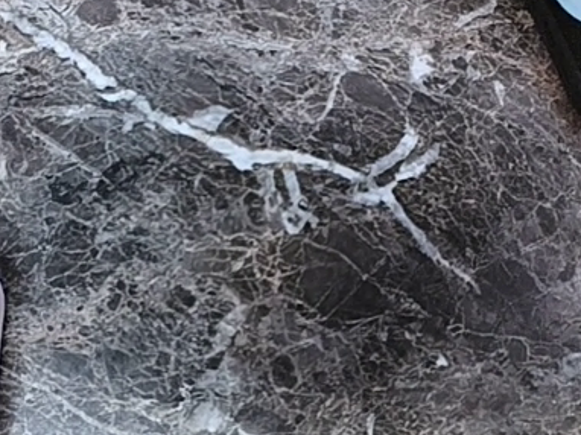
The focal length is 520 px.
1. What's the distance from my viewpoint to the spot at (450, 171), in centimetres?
17.0 cm
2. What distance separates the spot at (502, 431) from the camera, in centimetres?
16.2 cm
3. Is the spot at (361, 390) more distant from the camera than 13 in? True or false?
false
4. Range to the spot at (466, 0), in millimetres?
179 mm
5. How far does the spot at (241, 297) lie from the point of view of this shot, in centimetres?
16.0 cm
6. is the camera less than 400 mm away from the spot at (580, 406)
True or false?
true
